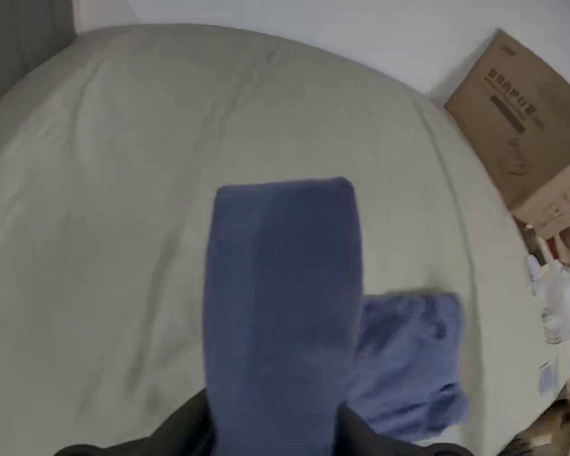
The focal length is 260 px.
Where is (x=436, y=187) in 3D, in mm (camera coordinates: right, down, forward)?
(318, -90, 481)

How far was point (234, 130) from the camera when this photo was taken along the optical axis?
368 mm

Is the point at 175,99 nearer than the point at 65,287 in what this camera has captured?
No

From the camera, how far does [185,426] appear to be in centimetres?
5.3

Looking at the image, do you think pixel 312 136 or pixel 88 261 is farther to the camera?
pixel 312 136

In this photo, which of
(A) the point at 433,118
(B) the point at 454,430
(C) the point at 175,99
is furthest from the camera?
(A) the point at 433,118

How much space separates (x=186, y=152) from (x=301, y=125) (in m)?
0.21

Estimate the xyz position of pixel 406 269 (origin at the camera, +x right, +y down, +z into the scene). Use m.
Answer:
(0.170, 0.053, 0.329)

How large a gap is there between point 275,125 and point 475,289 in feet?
1.46

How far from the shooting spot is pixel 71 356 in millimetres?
152

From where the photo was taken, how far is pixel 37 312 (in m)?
0.16

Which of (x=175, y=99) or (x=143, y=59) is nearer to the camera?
(x=175, y=99)

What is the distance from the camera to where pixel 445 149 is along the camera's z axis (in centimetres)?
63.0

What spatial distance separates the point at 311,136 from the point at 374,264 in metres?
0.23

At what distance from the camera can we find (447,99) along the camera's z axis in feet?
3.10

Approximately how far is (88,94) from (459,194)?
0.80 meters

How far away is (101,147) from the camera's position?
0.924 feet

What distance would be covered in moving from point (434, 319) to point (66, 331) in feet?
1.32

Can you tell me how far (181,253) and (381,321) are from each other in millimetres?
226

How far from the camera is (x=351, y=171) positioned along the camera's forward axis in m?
0.40

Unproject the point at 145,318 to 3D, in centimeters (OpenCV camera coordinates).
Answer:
(-12.5, 7.9, 19.6)

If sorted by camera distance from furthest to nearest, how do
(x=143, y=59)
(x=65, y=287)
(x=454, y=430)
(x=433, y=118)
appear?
(x=433, y=118) → (x=143, y=59) → (x=454, y=430) → (x=65, y=287)

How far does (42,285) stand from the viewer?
0.17 metres
